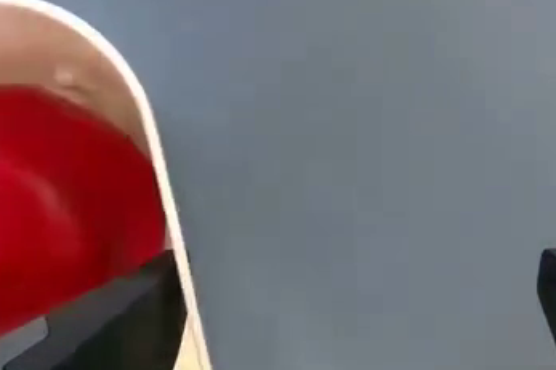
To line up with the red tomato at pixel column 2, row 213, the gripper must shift left.
